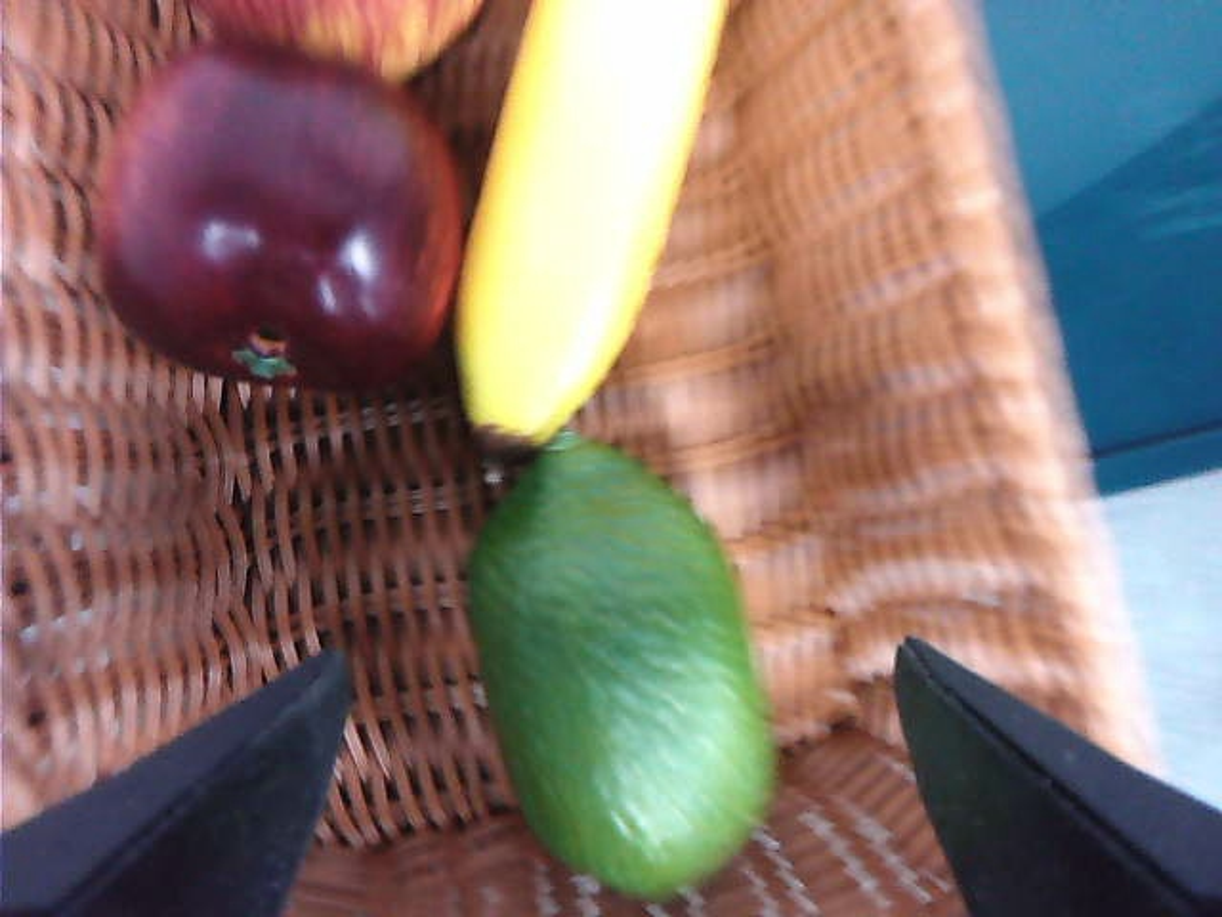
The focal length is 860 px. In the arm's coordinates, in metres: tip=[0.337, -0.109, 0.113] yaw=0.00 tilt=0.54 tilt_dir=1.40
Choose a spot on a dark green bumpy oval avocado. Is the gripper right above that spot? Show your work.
Dark green bumpy oval avocado: at (623, 669)
Spot straight below the gripper: (616, 659)
Offset right in the picture ≈ 0.001 m
Offset up in the picture ≈ -0.002 m
Picture right, in the arm's axes = (cos(yaw), sin(yaw)) = (cos(0.00), sin(0.00)) = (1.000, 0.000)
Picture up, in the arm's axes = (-sin(yaw), cos(yaw)) = (0.000, 1.000)
Move = offset right * picture right + offset up * picture up = 0.001 * (1.000, 0.000) + (-0.002) * (0.000, 1.000) = (0.001, -0.002) m
Target = tip + move = (0.337, -0.109) + (0.001, -0.002) = (0.338, -0.111) m
Length of the move = sqrt(0.001^2 + (-0.002)^2) = 0.002 m
Lined up (within 0.02 m)? 0.002 < 0.02, so yes
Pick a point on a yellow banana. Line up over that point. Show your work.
Yellow banana: at (575, 211)
Spot straight below the gripper: (616, 659)
Offset right in the picture ≈ -0.007 m
Offset up in the picture ≈ 0.085 m
Picture right, in the arm's axes = (cos(yaw), sin(yaw)) = (cos(0.00), sin(0.00)) = (1.000, 0.000)
Picture up, in the arm's axes = (-sin(yaw), cos(yaw)) = (0.000, 1.000)
Move = offset right * picture right + offset up * picture up = -0.007 * (1.000, 0.000) + 0.085 * (0.000, 1.000) = (-0.007, 0.085) m
Target = tip + move = (0.337, -0.109) + (-0.007, 0.085) = (0.330, -0.024) m
Length of the move = sqrt((-0.007)^2 + 0.085^2) = 0.085 m
Already lined up (within 0.02 m)? 0.085 >= 0.02, so no
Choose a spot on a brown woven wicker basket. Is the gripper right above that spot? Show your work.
Brown woven wicker basket: at (860, 384)
Spot straight below the gripper: (616, 659)
Offset right in the picture ≈ 0.057 m
Offset up in the picture ≈ 0.057 m
Picture right, in the arm's axes = (cos(yaw), sin(yaw)) = (cos(0.00), sin(0.00)) = (1.000, 0.000)
Picture up, in the arm's axes = (-sin(yaw), cos(yaw)) = (0.000, 1.000)
Move = offset right * picture right + offset up * picture up = 0.057 * (1.000, 0.000) + 0.057 * (0.000, 1.000) = (0.057, 0.057) m
Target = tip + move = (0.337, -0.109) + (0.057, 0.057) = (0.394, -0.052) m
Length of the move = sqrt(0.057^2 + 0.057^2) = 0.081 m
Lined up (within 0.02 m)? 0.081 >= 0.02, so no
